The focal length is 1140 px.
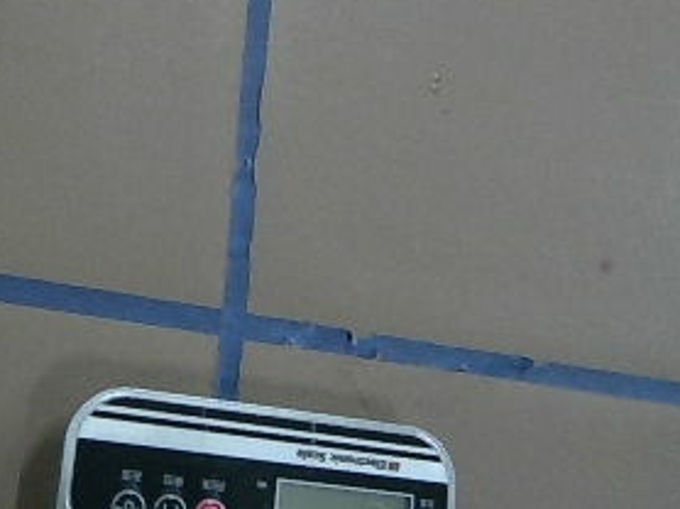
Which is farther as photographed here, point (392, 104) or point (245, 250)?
point (392, 104)

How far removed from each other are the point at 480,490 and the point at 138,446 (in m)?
0.148

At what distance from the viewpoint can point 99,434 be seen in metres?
0.376

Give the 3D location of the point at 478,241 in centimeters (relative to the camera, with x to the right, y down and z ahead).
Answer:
(5.5, -0.6, 47.6)

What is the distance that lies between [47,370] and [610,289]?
244mm

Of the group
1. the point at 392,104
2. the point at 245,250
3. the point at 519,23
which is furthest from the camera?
the point at 519,23

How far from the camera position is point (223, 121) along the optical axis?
16.96 inches

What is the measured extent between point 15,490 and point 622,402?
255mm

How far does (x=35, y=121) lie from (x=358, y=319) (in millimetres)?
145

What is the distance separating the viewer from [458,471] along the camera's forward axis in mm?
459

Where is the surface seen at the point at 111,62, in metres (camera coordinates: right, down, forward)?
(-0.084, -0.071, 0.413)

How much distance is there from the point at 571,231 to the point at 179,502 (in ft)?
0.689

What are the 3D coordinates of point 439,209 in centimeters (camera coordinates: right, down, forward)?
(3.9, -1.9, 47.0)

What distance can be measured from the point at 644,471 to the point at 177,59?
0.258 metres

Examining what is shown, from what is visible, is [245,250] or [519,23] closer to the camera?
[245,250]

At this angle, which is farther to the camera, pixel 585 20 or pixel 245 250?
pixel 585 20

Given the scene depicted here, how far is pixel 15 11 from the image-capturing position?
398 millimetres

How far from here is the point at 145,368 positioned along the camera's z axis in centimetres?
40.5

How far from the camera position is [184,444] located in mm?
389

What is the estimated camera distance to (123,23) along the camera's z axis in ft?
1.369

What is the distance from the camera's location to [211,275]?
42.1 centimetres

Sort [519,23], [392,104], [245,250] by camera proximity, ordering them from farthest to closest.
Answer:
[519,23], [392,104], [245,250]

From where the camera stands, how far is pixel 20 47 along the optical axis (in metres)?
0.398
